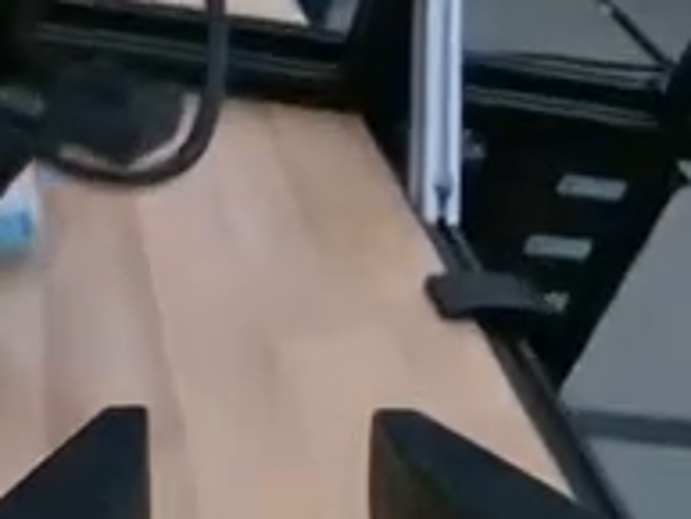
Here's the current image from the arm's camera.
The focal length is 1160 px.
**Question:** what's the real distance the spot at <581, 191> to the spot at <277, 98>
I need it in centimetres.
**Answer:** approx. 20.2 cm

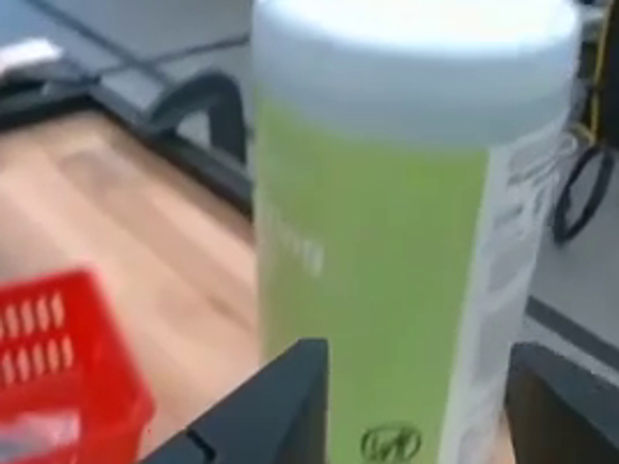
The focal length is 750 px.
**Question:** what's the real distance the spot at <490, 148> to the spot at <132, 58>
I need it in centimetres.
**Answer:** approx. 296.5 cm

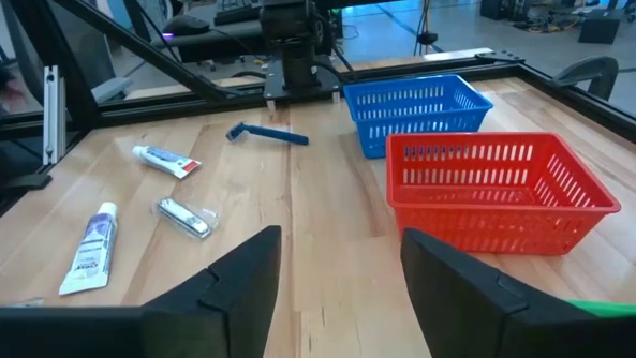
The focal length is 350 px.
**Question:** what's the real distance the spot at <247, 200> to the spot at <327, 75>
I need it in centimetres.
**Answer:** approx. 31.5 cm

